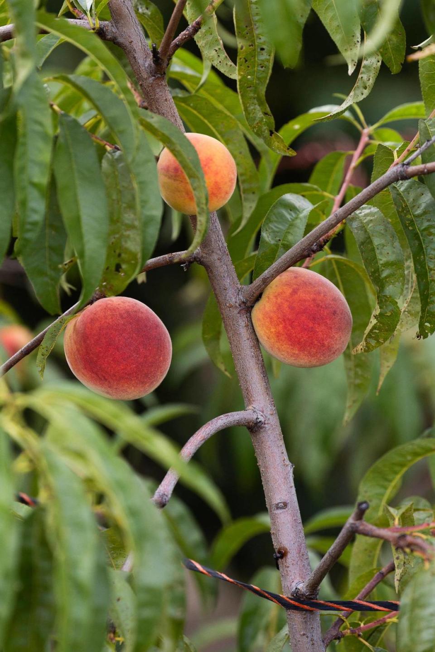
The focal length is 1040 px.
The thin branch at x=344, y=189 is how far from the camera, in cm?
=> 81.8 cm
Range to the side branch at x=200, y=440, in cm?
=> 63.8 cm
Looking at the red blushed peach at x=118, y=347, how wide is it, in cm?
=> 7.2 cm
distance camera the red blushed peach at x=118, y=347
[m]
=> 0.730 m
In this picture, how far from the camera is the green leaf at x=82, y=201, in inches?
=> 22.5 in
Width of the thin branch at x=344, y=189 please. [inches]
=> 0.2 in
